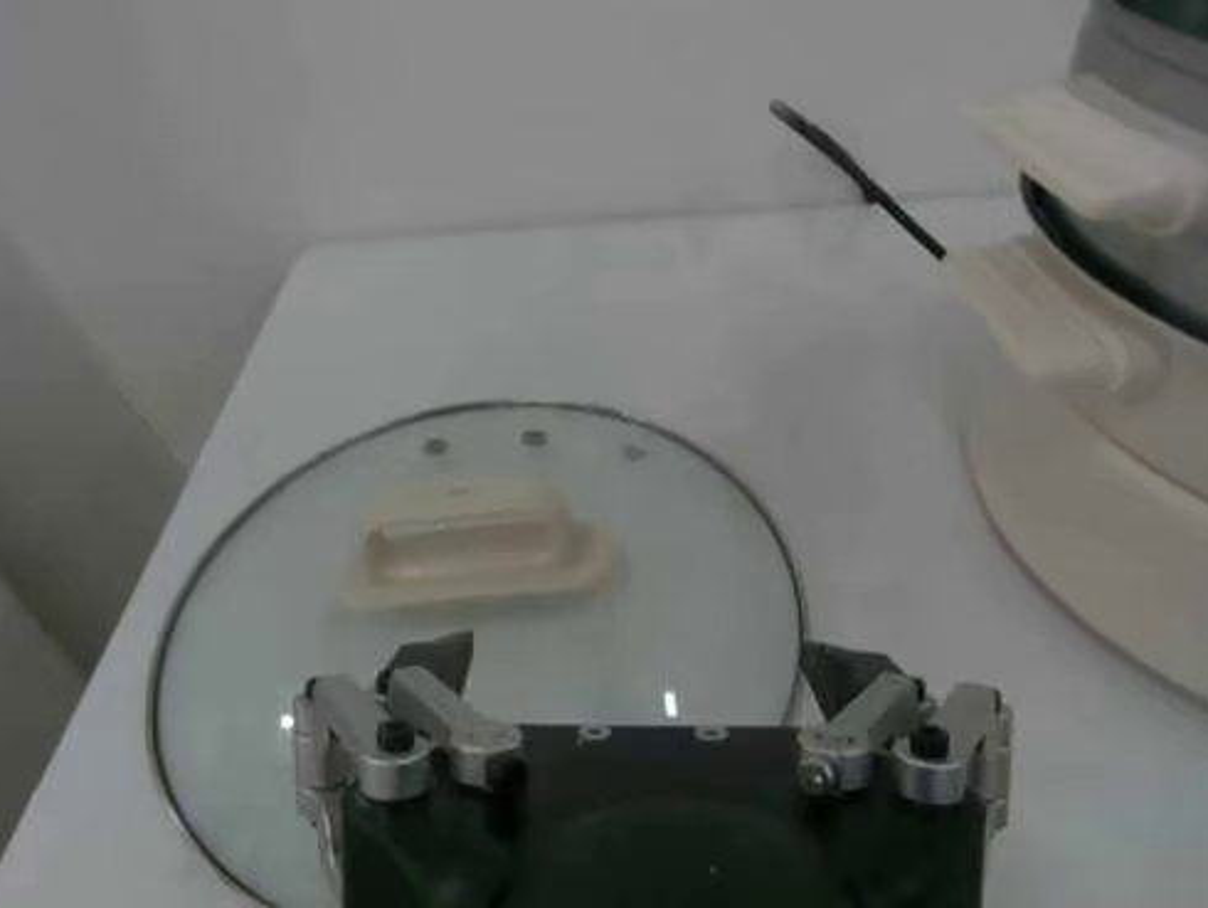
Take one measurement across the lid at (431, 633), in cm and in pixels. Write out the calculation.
Real size ≈ 28.6 cm
Opposite edges: (150, 747), (756, 503)
Apparent size = √((756 − 150)² + (747 − 503)²) = 653 px
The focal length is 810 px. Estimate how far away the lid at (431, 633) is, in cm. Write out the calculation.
Depth = focal length × real size / apparent size = 810 × 28.6 / 653 = 35.5 cm
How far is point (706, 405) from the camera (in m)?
0.471
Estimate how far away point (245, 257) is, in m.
0.640
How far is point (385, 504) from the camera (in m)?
0.336
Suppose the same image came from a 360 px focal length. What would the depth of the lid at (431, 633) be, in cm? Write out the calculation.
Depth = focal length × real size / apparent size = 360 × 28.6 / 653 = 15.8 cm
